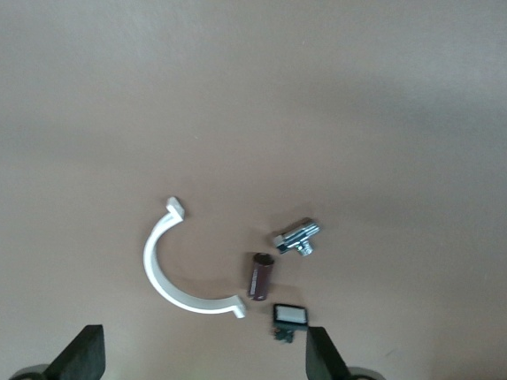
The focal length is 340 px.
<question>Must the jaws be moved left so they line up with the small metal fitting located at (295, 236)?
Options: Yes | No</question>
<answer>No</answer>
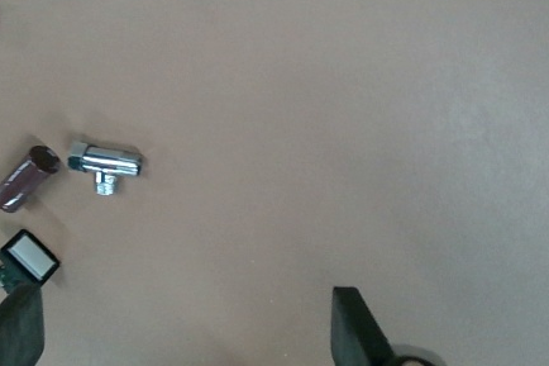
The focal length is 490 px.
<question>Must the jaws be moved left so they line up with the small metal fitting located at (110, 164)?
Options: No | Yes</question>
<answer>Yes</answer>
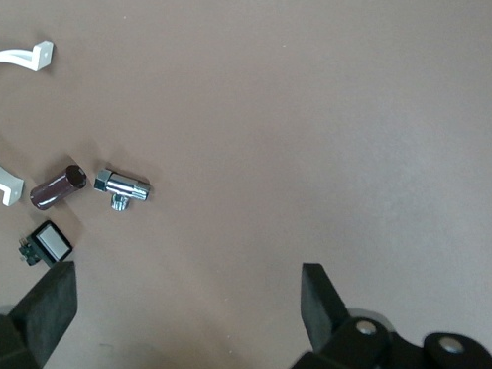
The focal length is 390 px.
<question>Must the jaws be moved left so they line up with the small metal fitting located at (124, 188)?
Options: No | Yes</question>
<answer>Yes</answer>
